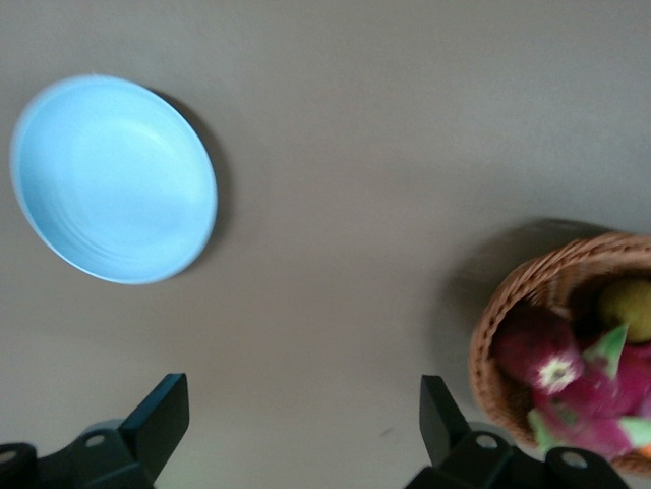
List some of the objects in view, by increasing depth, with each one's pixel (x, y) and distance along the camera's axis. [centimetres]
1. pink dragon fruit: [534, 345], 34.0 cm
2. pink dragon fruit: [606, 412], 34.6 cm
3. yellow green fruit: [628, 301], 36.9 cm
4. light blue plate: [109, 174], 39.7 cm
5. brown wicker basket: [567, 279], 40.2 cm

